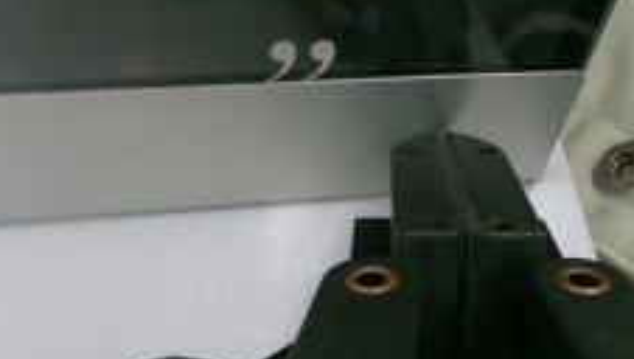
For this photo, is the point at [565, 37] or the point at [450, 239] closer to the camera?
The point at [450, 239].
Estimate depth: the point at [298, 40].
11.6 centimetres.
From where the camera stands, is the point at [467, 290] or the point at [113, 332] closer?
The point at [467, 290].
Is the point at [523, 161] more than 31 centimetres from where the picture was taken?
No.
